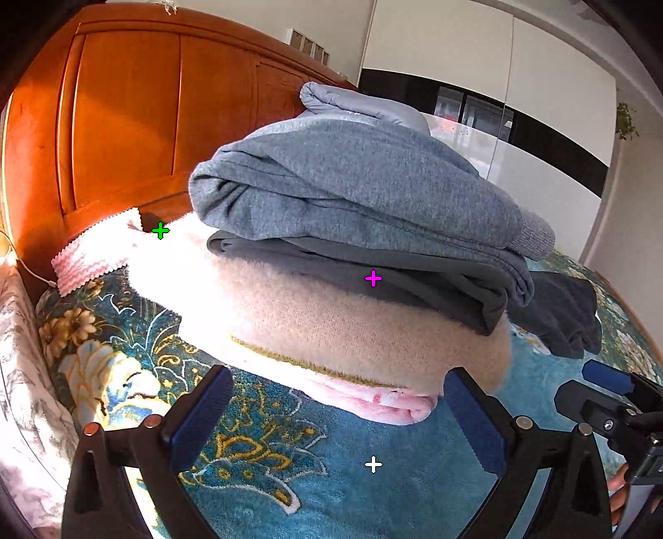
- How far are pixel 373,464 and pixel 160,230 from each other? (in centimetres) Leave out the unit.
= 29
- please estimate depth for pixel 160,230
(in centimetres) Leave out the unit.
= 19
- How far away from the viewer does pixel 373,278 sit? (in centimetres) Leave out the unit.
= 16
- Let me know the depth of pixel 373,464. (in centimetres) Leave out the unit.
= 19
